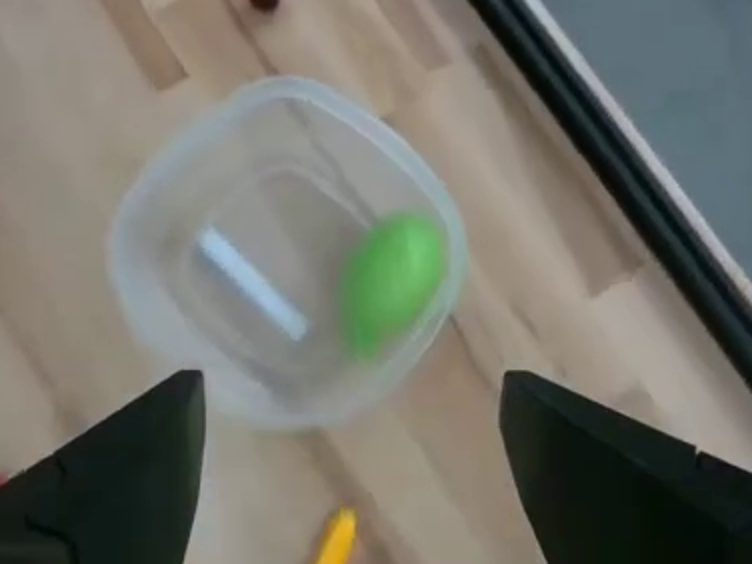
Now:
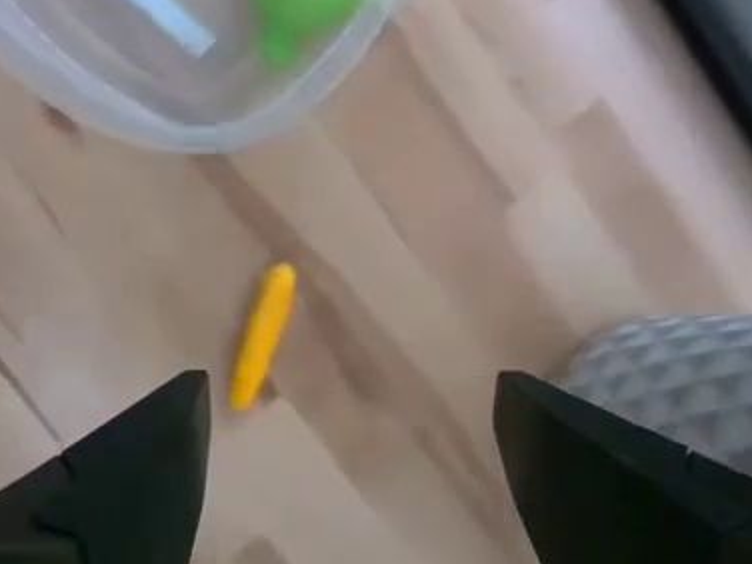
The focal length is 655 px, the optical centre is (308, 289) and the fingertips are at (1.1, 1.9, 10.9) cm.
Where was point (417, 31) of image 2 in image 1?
[474, 327]
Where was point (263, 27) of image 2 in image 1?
[348, 321]
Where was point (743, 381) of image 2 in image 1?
out of view
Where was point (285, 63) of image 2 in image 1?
[365, 351]
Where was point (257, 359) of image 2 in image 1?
out of view
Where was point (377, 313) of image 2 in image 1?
[425, 559]
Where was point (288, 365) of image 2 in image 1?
out of view
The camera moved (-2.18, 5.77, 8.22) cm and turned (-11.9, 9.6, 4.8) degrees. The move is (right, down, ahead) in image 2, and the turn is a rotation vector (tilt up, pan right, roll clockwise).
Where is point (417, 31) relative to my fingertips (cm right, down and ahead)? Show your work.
Same point in image 1: (474, 327)
Lens distortion: small
Corrected for the turn = (474, 327) rotated by (11.9, -9.6, -4.8) degrees = (359, 182)
Disparity in y = 182 − 31 = 151 px
Pixels from centre = 182 − 289 = -107 px
Depth = (focal length × move down − pixels from centre × move ahead) / disparity = (655 × 5.77 − (-107) × 8.22) / 151 = (3779.35 − (-879.54)) / 151 = 4658.89 / 151 = 30.9 cm
Right of the camera = (x − centre x) × depth / focal length = (417 − 308) × 30.9 / 655 = 5.1 cm
Down from the camera = (y − centre y) × depth / focal length = (31 − 289) × 30.9 / 655 = -12.2 cm
From the fingertips = (right, down, depth) − fingertips = (5.1, -12.2, 30.9) − (1.1, 1.9, 10.9) = (4.0, -14.1, 20.0) cm
Between the fingers? no
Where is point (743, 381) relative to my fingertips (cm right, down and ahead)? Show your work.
Same point in image 1: out of view, so can't triangulate
Depth by eye ≈ 23.7 cm
Right of the camera ≈ 15.9 cm
Down from the camera ≈ 3.4 cm
From the fingertips = (right, down, depth) − fingertips = (15.9, 3.4, 23.7) − (1.1, 1.9, 10.9) = (14.8, 1.5, 12.8) cm
Between the fingers? no
